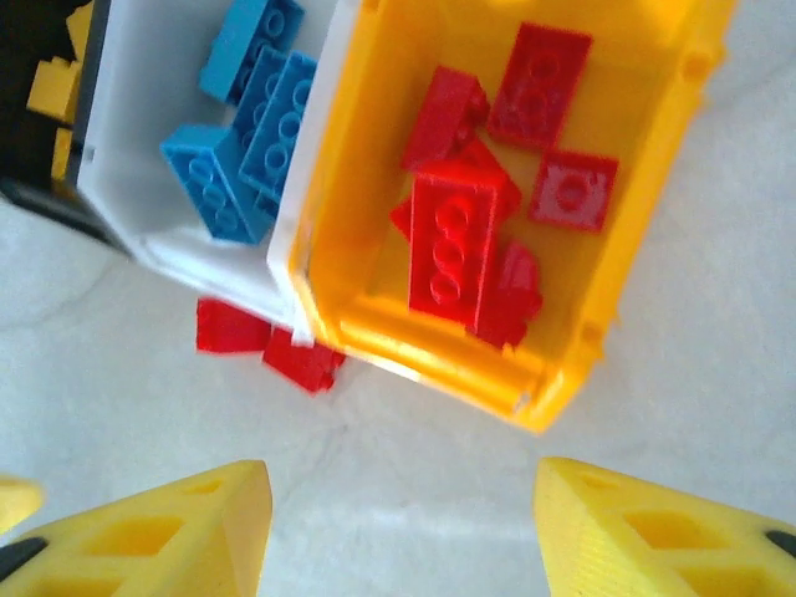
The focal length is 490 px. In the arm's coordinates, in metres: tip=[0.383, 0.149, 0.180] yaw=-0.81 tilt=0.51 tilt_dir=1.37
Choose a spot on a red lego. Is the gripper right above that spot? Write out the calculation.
Red lego: pixel (549, 56)
Spot straight below the gripper: (488, 363)
Offset right in the image ~ 0.026 m
Offset up in the image ~ 0.134 m
Image right, in the arm's axes = (cos(yaw), sin(yaw)) = (cos(-0.81), sin(-0.81)) = (0.689, -0.724)
Image up, in the arm's axes = (-sin(yaw), cos(yaw)) = (0.724, 0.689)
Move = offset right * image right + offset up * image up = 0.026 * (0.689, -0.724) + 0.134 * (0.724, 0.689) = (0.115, 0.074) m
Target = tip + move = (0.383, 0.149) + (0.115, 0.074) = (0.498, 0.223) m
Length of the move = sqrt(0.115**2 + 0.074**2) = 0.137 m
Lined up (within 0.02 m)? 0.137 >= 0.02, so no
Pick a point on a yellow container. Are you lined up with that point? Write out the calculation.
Yellow container: pixel (656, 52)
Spot straight below the gripper: (488, 363)
Offset right in the image ~ 0.069 m
Offset up in the image ~ 0.132 m
Image right, in the arm's axes = (cos(yaw), sin(yaw)) = (cos(-0.81), sin(-0.81)) = (0.689, -0.724)
Image up, in the arm's axes = (-sin(yaw), cos(yaw)) = (0.724, 0.689)
Move = offset right * image right + offset up * image up = 0.069 * (0.689, -0.724) + 0.132 * (0.724, 0.689) = (0.143, 0.041) m
Target = tip + move = (0.383, 0.149) + (0.143, 0.041) = (0.526, 0.190) m
Length of the move = sqrt(0.143**2 + 0.041**2) = 0.149 m
Lined up (within 0.02 m)? 0.149 >= 0.02, so no
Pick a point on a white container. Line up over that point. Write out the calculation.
White container: pixel (156, 50)
Spot straight below the gripper: (488, 363)
Offset right in the image ~ -0.154 m
Offset up in the image ~ 0.150 m
Image right, in the arm's axes = (cos(yaw), sin(yaw)) = (cos(-0.81), sin(-0.81)) = (0.689, -0.724)
Image up, in the arm's axes = (-sin(yaw), cos(yaw)) = (0.724, 0.689)
Move = offset right * image right + offset up * image up = -0.154 * (0.689, -0.724) + 0.150 * (0.724, 0.689) = (0.002, 0.215) m
Target = tip + move = (0.383, 0.149) + (0.002, 0.215) = (0.385, 0.364) m
Length of the move = sqrt(0.002**2 + 0.215**2) = 0.215 m
Lined up to begin with (within 0.02 m)? 0.215 >= 0.02, so no
